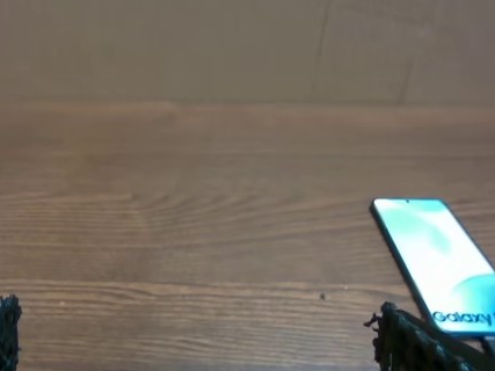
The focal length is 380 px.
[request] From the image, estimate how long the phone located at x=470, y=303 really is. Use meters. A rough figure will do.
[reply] roughly 0.15 m
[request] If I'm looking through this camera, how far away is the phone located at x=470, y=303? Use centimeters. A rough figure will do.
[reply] roughly 29 cm
